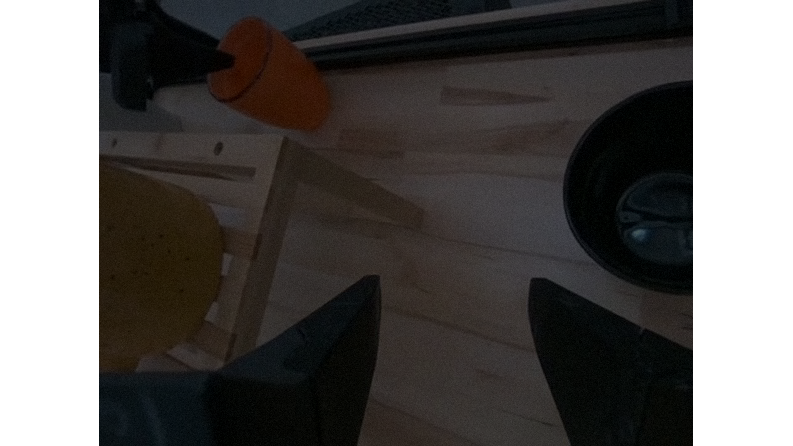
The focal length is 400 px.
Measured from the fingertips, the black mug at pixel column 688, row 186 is 0.239m away.
